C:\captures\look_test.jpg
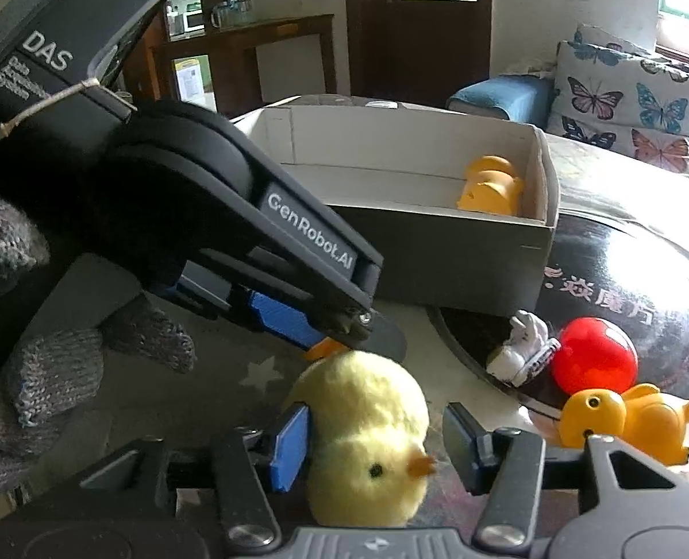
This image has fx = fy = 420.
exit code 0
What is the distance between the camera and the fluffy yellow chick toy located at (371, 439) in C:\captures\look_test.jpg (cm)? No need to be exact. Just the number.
12
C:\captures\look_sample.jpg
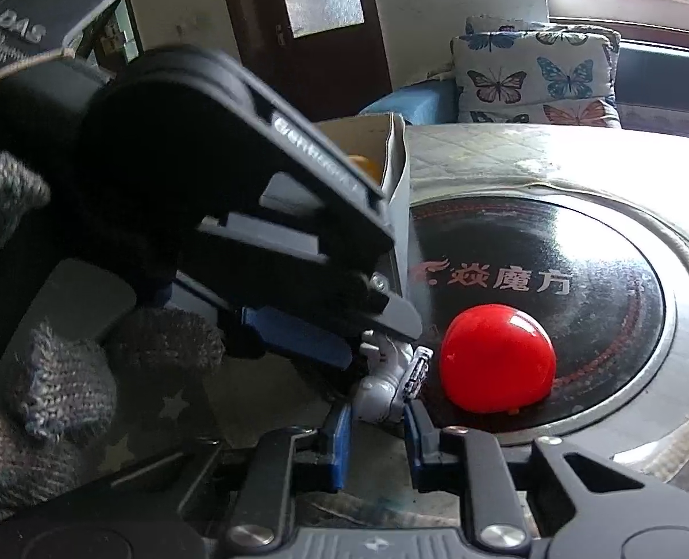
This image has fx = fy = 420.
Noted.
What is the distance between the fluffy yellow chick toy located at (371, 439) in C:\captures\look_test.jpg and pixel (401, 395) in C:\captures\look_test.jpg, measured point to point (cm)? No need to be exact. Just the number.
2
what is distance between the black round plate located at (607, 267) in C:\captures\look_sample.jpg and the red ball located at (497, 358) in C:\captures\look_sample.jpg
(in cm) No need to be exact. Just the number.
12
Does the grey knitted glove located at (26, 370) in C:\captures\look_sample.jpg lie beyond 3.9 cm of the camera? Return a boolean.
true
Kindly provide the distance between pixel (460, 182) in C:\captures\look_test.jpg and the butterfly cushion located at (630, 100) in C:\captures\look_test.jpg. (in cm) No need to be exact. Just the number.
131
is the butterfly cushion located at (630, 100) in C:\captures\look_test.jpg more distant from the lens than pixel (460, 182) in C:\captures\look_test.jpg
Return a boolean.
true
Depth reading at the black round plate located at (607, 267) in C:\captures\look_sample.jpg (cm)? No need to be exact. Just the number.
23
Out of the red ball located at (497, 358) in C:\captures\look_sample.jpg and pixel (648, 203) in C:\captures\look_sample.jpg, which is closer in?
red ball located at (497, 358) in C:\captures\look_sample.jpg
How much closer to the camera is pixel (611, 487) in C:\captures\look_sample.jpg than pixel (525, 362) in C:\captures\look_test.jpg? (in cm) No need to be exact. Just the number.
15
